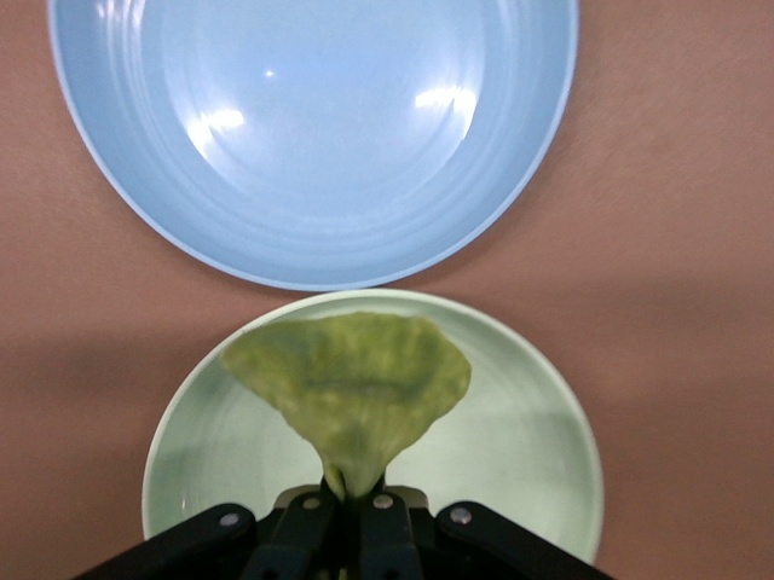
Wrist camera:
compared to the mint plate at <521, 447>, is the lettuce farther from or closer to the camera?
closer
Pretend the robot grabs the lettuce and brings it to the mint plate at <521, 447>. Does the gripper carry it left or right in the frame?
right
Is the lettuce too wide to go between the gripper's fingers at their full opening of 9 cm? Return a boolean.
false
